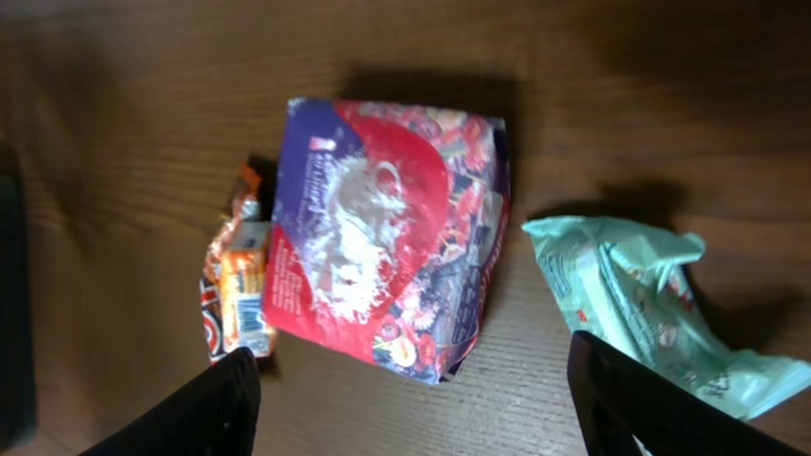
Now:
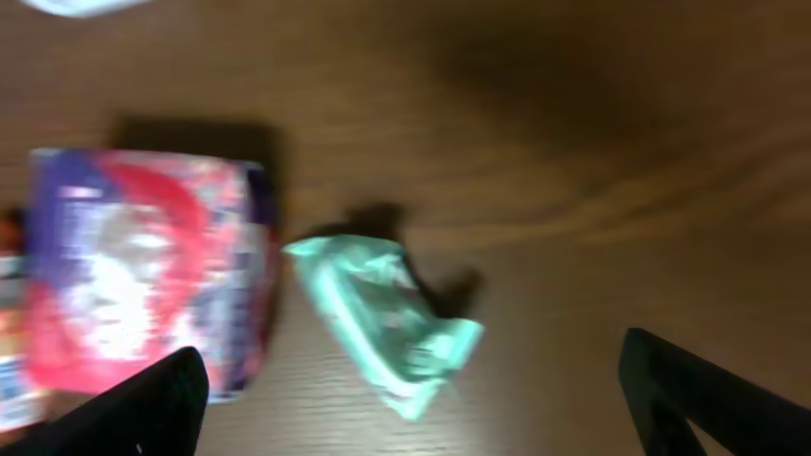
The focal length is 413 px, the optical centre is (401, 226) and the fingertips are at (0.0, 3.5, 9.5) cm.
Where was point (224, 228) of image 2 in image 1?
[466, 195]
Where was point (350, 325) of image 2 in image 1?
[613, 333]
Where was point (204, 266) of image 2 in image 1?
[442, 237]
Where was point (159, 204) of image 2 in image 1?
[400, 162]
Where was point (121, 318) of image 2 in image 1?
[355, 279]
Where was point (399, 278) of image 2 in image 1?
[673, 280]
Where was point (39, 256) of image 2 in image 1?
[286, 205]
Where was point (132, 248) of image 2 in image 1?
[372, 208]
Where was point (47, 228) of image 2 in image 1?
[295, 178]
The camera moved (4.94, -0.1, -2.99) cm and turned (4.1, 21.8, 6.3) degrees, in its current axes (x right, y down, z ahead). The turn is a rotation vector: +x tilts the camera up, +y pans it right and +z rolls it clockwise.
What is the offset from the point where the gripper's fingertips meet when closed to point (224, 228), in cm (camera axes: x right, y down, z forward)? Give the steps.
In image 1: (466, 195)
Lens distortion: small
With the camera's turn undone = (466, 195) rotated by (-4.1, -21.8, -6.3) degrees = (305, 226)
Disparity in x = 305 − 224 = 81 px
Pixels from centre = 305 − 401 = -96 px
Depth = (focal length × move right − pixels from centre × move ahead) / disparity = (413 × 4.94 − (-96) × (-2.99)) / 81 = (2040.22 − 287.04) / 81 = 1753.18 / 81 = 21.6 cm
Right of the camera = (x − centre x) × depth / focal length = (224 − 401) × 21.6 / 413 = -9.3 cm
Down from the camera = (y − centre y) × depth / focal length = (228 − 226) × 21.6 / 413 = 0.1 cm
From the fingertips = (right, down, depth) − fingertips = (-9.3, 0.1, 21.6) − (0.0, 3.5, 9.5) = (-9.3, -3.4, 12.1) cm
Is that point where the fingertips would close? no
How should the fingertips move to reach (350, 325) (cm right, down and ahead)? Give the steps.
In image 1: (613, 333)
Lens distortion: small
With the camera's turn undone = (613, 333) rotated by (-4.1, -21.8, -6.3) degrees = (453, 338)
Disparity in x = 453 − 350 = 103 px
Pixels from centre = 453 − 401 = 52 px
Depth = (focal length × move right − pixels from centre × move ahead) / disparity = (413 × 4.94 − 52 × (-2.99)) / 103 = (2040.22 − (-155.48)) / 103 = 2195.7 / 103 = 21.3 cm
Right of the camera = (x − centre x) × depth / focal length = (350 − 401) × 21.3 / 413 = -2.6 cm
Down from the camera = (y − centre y) × depth / focal length = (325 − 226) × 21.3 / 413 = 5.1 cm
From the fingertips = (right, down, depth) − fingertips = (-2.6, 5.1, 21.3) − (0.0, 3.5, 9.5) = (-2.6, 1.6, 11.8) cm
Is that point where the fingertips would close? no
